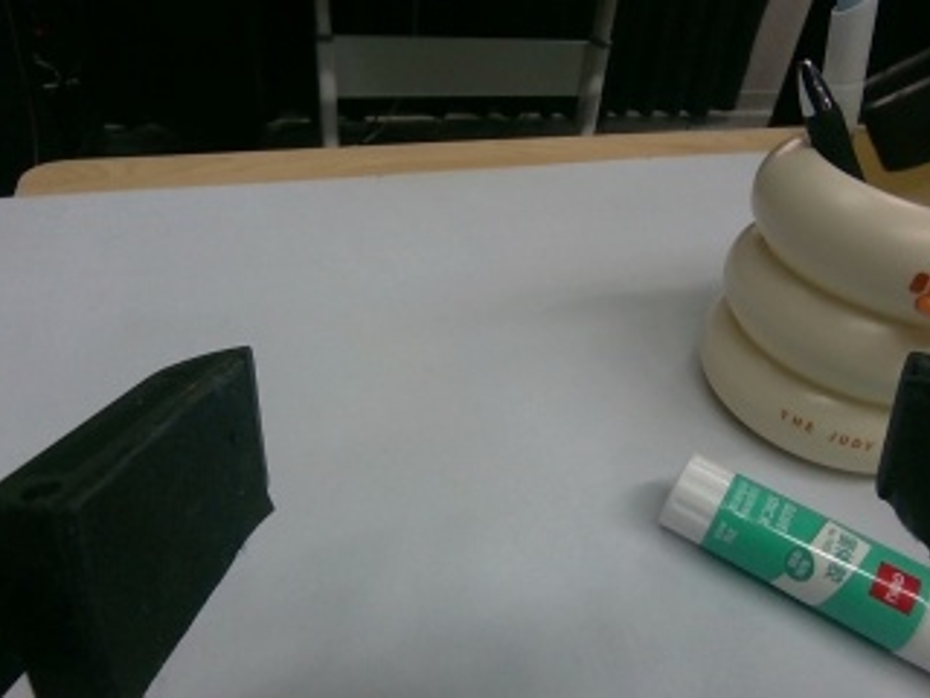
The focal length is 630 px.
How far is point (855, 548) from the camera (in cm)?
17.3
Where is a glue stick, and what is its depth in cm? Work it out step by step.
Pixel: (847, 574)
Endpoints: (834, 620), (876, 544)
Size in pixels = sqrt((876 - 834)^2 + (620 - 544)^2) = 87 px
Real size: about 2.4 cm
Depth = focal length * real size / size in pixels = 630 * 2.4 / 87 = 17.4 cm
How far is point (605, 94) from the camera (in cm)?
238.8
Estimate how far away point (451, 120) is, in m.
2.132
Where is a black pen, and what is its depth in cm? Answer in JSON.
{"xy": [821, 111], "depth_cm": 20.1}
